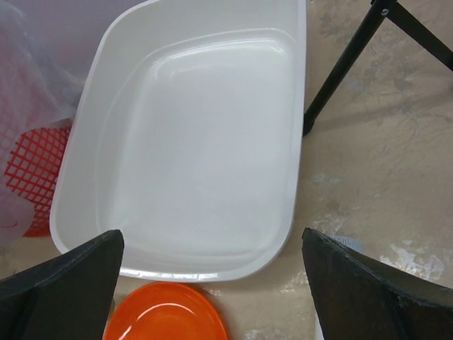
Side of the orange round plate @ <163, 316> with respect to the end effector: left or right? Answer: left
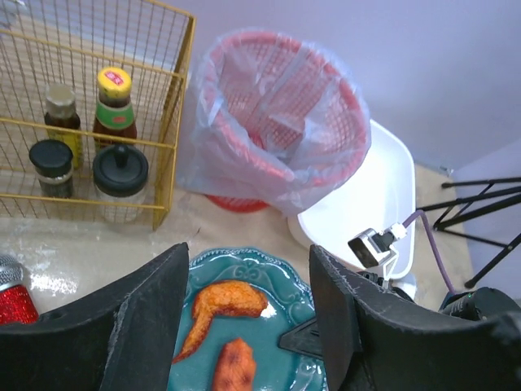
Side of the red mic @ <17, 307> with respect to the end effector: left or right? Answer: left
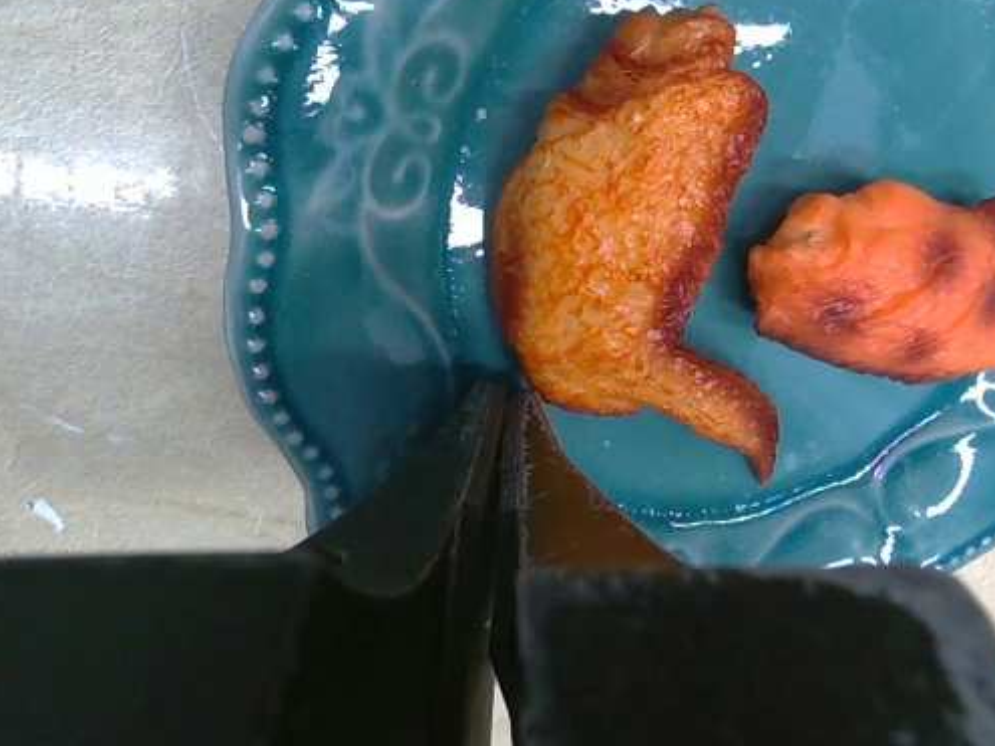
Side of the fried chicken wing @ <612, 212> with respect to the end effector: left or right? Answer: right
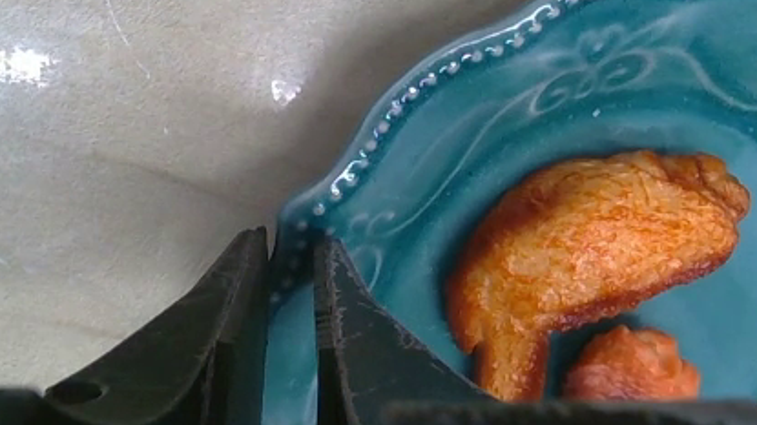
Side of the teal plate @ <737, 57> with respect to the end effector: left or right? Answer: right
